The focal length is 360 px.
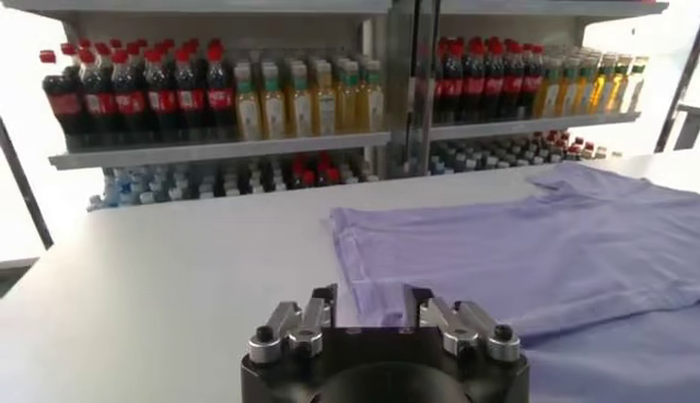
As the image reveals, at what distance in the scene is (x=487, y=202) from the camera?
50.7 centimetres

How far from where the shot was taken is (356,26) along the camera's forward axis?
1.291 meters

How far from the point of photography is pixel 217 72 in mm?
931

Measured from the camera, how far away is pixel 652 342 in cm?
28.1

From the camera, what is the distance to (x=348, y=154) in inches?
51.95

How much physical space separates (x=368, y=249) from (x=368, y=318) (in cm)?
10.5

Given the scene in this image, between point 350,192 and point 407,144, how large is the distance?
0.554 meters

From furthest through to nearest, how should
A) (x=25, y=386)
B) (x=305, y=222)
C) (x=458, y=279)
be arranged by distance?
(x=305, y=222) → (x=458, y=279) → (x=25, y=386)

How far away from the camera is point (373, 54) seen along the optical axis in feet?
4.228

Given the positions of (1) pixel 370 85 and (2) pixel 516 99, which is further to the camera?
(2) pixel 516 99

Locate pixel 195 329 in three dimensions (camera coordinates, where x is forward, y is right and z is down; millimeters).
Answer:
(296, -128, 100)

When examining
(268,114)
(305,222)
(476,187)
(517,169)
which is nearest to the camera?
(305,222)

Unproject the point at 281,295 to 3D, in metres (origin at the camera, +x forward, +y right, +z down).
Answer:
(0.333, -0.063, 0.081)

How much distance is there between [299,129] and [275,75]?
160 millimetres

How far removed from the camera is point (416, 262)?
379 millimetres

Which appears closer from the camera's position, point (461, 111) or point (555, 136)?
point (461, 111)

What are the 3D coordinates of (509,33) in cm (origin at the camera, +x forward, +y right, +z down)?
(143.8, 63.8, -69.7)

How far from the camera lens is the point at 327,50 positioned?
49.24 inches

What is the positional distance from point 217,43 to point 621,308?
1.107 meters

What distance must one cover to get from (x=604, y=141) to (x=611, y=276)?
5.416 feet

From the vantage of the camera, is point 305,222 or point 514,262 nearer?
point 514,262

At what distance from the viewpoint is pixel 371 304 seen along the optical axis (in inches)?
12.65

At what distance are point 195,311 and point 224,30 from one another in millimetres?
1110
